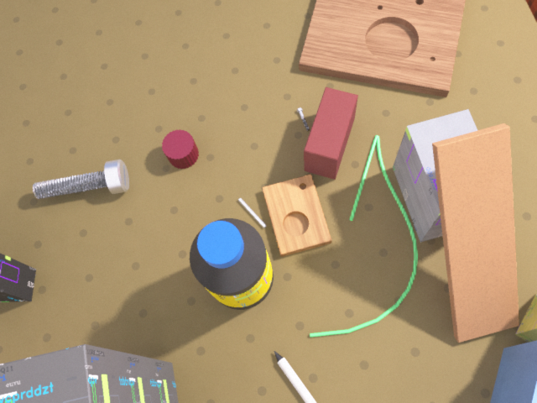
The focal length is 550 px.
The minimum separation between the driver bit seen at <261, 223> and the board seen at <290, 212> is 5 mm.
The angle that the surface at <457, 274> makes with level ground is 45 deg.
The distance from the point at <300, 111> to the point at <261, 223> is 117 mm.
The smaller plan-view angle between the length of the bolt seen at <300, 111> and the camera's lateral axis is 70 deg.
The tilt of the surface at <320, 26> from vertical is 90 deg.
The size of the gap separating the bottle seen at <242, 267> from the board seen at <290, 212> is 11 mm.
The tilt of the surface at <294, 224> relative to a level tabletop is 0 deg.
